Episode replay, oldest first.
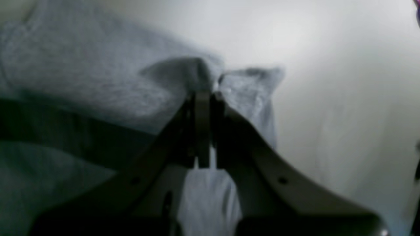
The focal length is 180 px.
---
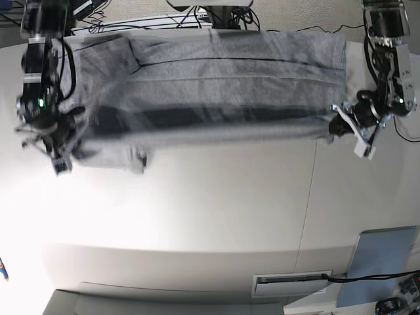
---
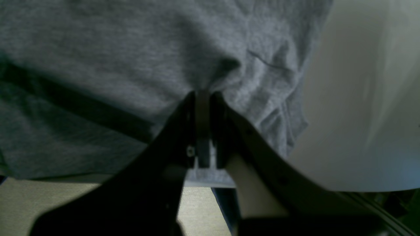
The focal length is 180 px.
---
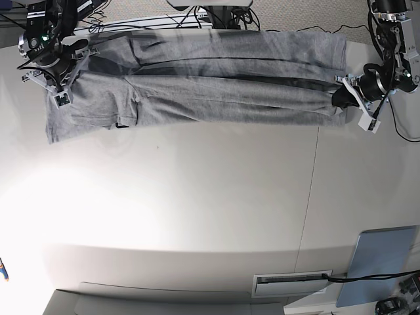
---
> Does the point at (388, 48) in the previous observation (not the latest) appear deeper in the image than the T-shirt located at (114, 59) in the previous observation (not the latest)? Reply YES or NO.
YES
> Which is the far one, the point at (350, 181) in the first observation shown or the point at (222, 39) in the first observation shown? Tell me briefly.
The farther one is the point at (350, 181) in the first observation shown.
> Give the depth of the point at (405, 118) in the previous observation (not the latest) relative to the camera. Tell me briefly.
That's 26.5 cm.
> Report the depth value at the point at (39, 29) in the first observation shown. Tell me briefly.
It's 15.0 cm away.
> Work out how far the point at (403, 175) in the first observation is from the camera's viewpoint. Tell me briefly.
Maybe 34.4 cm.
